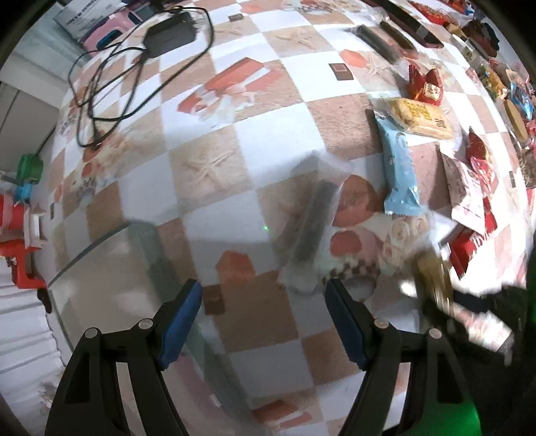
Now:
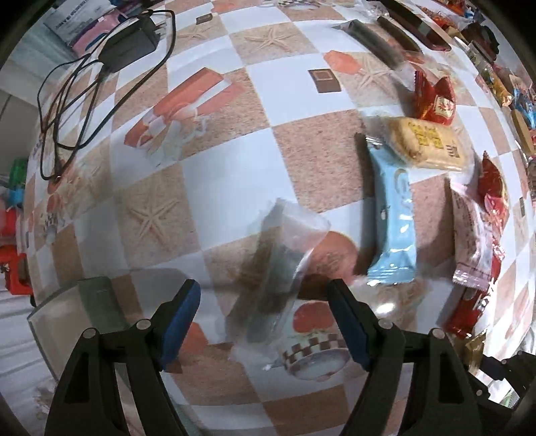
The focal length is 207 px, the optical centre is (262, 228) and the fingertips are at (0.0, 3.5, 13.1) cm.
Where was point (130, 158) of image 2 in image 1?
[184, 122]
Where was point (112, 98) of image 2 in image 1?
[156, 77]
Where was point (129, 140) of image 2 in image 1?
[182, 108]
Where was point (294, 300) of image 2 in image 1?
[330, 227]
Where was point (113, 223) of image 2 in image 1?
[167, 174]
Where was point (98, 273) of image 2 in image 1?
[146, 219]
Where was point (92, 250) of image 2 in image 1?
[140, 200]
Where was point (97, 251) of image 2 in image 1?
[146, 200]
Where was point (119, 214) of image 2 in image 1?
[173, 166]
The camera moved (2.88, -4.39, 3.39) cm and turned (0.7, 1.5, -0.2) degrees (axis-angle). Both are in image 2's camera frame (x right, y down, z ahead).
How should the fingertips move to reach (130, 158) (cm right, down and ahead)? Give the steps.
Match in image 1: (184, 122)
Lens distortion: too large to triangulate
Estimated depth ≈ 13.6 cm
Right of the camera ≈ -10.9 cm
Down from the camera ≈ -5.8 cm
Offset = (right, down, depth) − fingertips = (-10.9, -5.8, 13.6) − (0.0, 3.5, 13.1) = (-10.9, -9.3, 0.5) cm
Would closing now pinch that exact spot? no
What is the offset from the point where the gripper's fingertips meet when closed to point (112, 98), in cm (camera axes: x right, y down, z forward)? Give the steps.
Match in image 1: (156, 77)
Lens distortion: too large to triangulate
Estimated depth ≈ 14.4 cm
Right of the camera ≈ -16.4 cm
Down from the camera ≈ -14.2 cm
Offset = (right, down, depth) − fingertips = (-16.4, -14.2, 14.4) − (0.0, 3.5, 13.1) = (-16.4, -17.7, 1.3) cm
Would closing now pinch that exact spot? no
